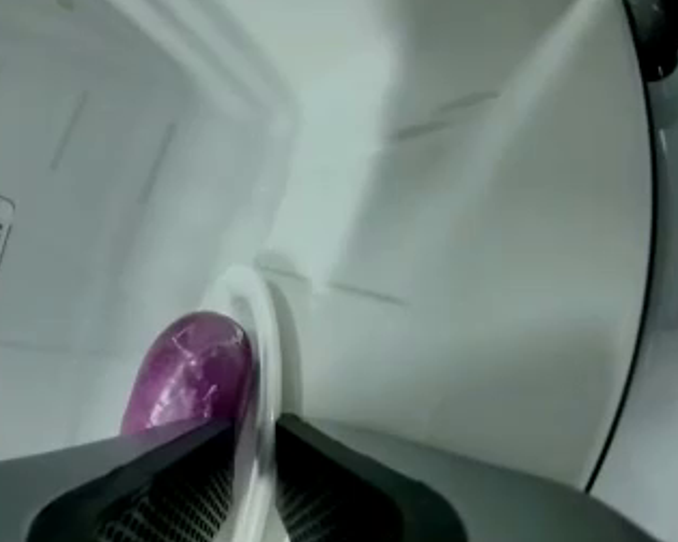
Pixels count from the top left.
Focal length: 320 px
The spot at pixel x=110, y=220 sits 162 millimeters from the camera.
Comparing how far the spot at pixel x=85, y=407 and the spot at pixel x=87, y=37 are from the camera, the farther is the spot at pixel x=85, y=407.
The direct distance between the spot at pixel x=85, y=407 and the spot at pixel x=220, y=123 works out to 212 millimeters.
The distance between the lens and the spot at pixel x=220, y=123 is 190 millimeters.
